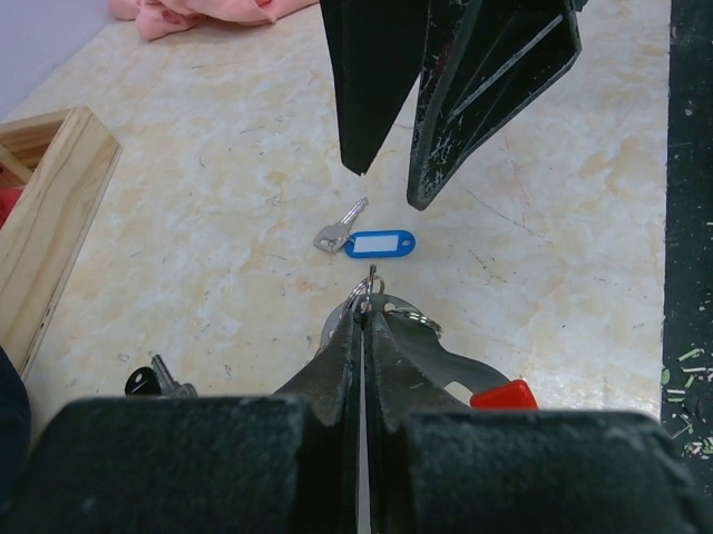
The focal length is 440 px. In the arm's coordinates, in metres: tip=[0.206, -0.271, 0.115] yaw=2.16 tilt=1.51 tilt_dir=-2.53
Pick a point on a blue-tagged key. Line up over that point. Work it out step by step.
Blue-tagged key: pixel (387, 244)
Going straight down, the gripper lands at: (416, 415)
Offset right in the image: about -0.012 m
Offset up in the image: about 0.113 m
Image right, in the arm's axes = (cos(yaw), sin(yaw)) = (cos(2.16), sin(2.16)) = (-0.556, 0.831)
Image up, in the arm's axes = (-sin(yaw), cos(yaw)) = (-0.831, -0.556)
Move = offset right * image right + offset up * image up = -0.012 * (-0.556, 0.831) + 0.113 * (-0.831, -0.556) = (-0.087, -0.073) m
Goal = tip + move = (0.206, -0.271) + (-0.087, -0.073) = (0.119, -0.344) m
Length of the move = sqrt((-0.087)^2 + (-0.073)^2) = 0.114 m
Lined up already (within 0.02 m)? 0.114 >= 0.02, so no
